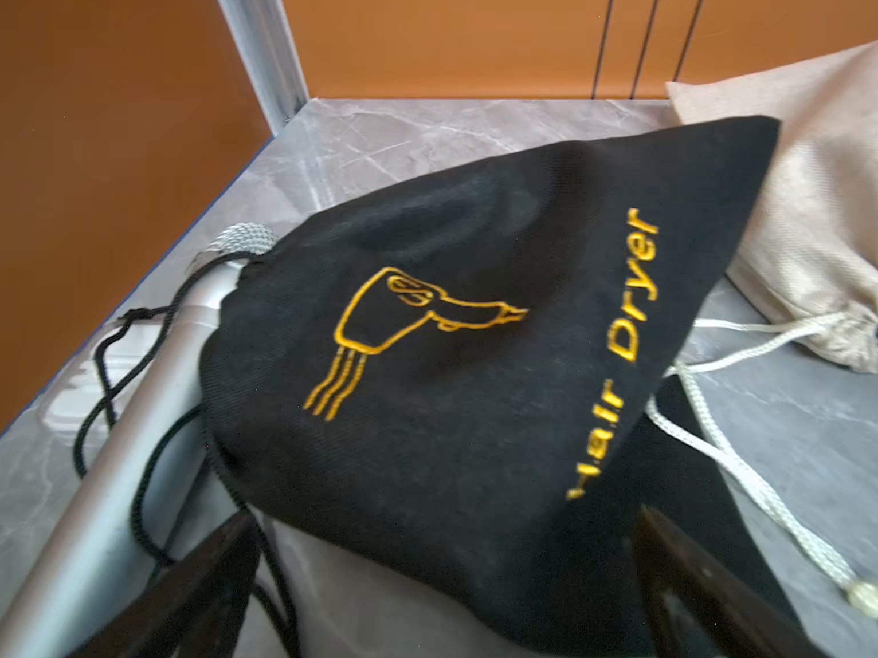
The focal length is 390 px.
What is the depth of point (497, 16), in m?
0.365
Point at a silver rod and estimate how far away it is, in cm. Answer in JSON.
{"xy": [147, 420], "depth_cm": 14.4}
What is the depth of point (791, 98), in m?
0.244
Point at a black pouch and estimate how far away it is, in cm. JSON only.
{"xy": [473, 362], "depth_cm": 10.8}
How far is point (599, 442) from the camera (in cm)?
11.1
